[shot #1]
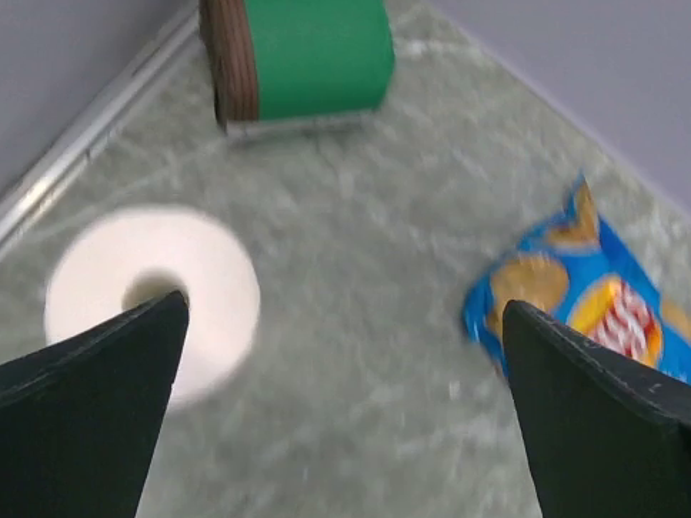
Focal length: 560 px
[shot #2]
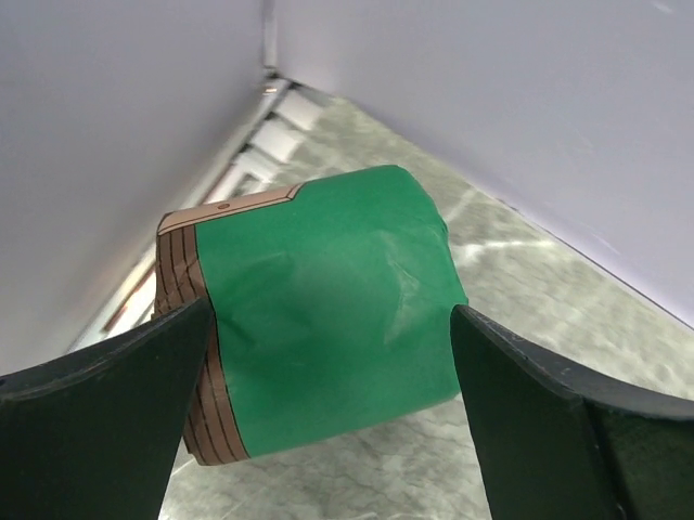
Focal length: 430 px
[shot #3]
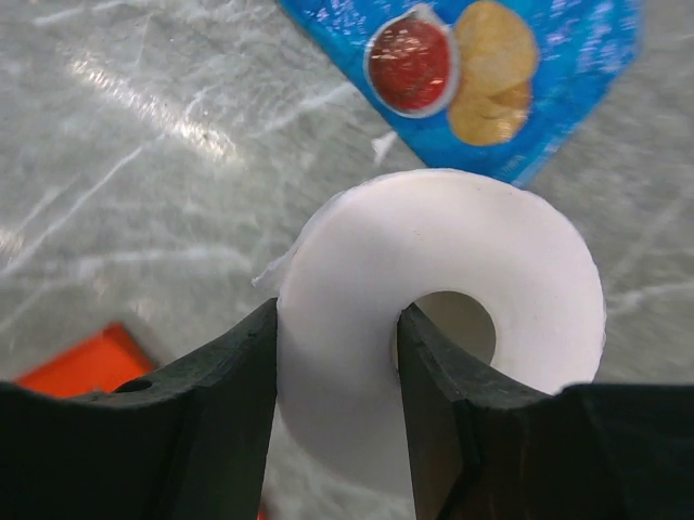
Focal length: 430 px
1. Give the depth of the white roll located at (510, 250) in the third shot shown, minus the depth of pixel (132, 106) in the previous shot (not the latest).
-1.6 inches
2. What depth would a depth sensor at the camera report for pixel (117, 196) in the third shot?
around 9.4 inches
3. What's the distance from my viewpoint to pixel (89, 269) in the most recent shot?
around 9.5 inches
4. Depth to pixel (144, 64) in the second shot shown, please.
around 6.5 inches
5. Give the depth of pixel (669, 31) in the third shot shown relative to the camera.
around 12.0 inches
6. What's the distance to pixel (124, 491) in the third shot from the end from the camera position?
around 4.6 inches
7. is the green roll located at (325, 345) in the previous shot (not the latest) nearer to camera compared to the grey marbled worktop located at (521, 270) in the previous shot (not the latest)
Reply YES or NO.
YES
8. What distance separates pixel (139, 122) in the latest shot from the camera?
around 9.3 inches
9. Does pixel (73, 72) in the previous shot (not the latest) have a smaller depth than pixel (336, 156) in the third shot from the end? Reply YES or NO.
YES
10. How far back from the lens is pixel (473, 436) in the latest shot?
around 2.2 inches
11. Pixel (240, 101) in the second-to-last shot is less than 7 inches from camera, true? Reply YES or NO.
NO
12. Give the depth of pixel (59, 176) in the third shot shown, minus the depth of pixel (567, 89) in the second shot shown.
1.3 inches
